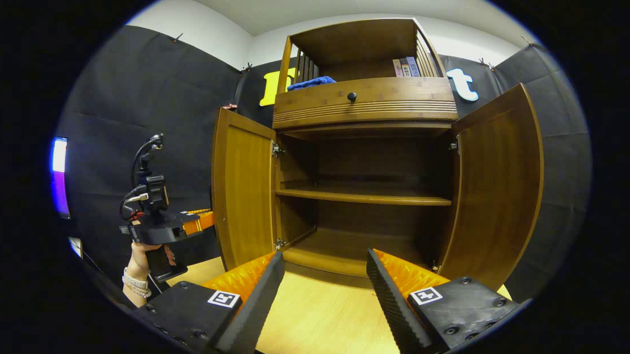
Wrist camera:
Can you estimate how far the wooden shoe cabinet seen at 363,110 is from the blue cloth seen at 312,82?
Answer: The direct distance between the blue cloth seen at 312,82 and the wooden shoe cabinet seen at 363,110 works out to 25.2 centimetres.
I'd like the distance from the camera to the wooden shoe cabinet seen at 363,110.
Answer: The wooden shoe cabinet seen at 363,110 is at a depth of 45.0 centimetres.
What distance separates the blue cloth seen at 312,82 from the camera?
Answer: The estimated depth of the blue cloth seen at 312,82 from the camera is 56.4 centimetres.
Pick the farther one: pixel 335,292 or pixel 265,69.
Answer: From the camera's viewpoint, the farther of pixel 335,292 and pixel 265,69 is pixel 265,69.
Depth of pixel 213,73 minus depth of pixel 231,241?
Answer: The depth offset of pixel 213,73 relative to pixel 231,241 is 51.5 centimetres.
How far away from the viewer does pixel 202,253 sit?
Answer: Looking through the camera, pixel 202,253 is about 88.0 centimetres away.
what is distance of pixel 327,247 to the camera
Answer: From where the picture was taken, pixel 327,247 is about 74.7 centimetres away.
